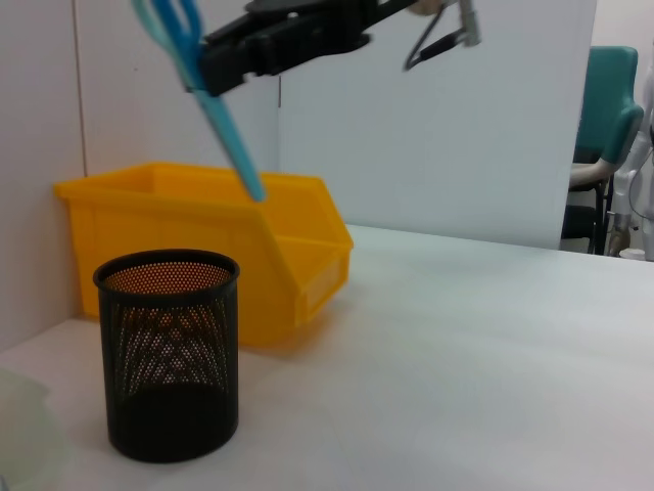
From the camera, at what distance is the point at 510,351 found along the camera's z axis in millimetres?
513

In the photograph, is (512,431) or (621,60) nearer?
(512,431)

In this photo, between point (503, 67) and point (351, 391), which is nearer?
point (351, 391)

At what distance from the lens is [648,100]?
1931 millimetres

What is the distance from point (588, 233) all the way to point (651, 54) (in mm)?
661

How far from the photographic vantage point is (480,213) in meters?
0.84

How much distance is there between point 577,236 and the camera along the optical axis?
232.8cm

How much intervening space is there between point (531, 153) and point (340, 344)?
43.0 cm

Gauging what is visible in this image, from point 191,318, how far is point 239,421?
0.322ft

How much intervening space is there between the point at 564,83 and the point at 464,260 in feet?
0.82

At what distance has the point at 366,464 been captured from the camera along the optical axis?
0.36m

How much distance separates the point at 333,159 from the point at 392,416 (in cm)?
53.6

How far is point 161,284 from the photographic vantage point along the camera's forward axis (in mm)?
404

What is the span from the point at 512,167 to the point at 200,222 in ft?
1.60

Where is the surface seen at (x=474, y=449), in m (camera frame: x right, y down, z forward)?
(0.094, 0.123, 0.382)

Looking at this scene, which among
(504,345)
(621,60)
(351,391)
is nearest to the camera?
(351,391)

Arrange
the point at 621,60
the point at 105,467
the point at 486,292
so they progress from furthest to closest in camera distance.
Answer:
the point at 621,60
the point at 486,292
the point at 105,467

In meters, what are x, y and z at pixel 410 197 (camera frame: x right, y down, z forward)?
(0.126, -0.070, 0.867)

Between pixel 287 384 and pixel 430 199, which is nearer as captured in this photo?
pixel 287 384

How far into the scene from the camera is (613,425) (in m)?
0.41

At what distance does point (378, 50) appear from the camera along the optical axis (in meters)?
0.83

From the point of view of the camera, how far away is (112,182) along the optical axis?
1.857 ft

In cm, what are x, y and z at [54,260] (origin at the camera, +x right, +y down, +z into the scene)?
(-22.1, 1.0, 52.3)
